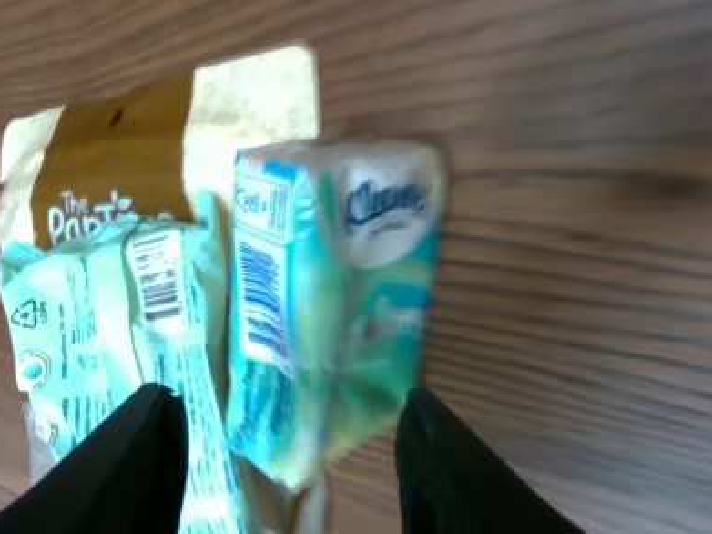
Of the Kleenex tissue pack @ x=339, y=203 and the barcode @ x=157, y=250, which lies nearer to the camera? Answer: The Kleenex tissue pack
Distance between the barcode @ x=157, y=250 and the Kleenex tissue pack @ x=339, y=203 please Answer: About 76 mm
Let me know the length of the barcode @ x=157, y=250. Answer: About 24 mm
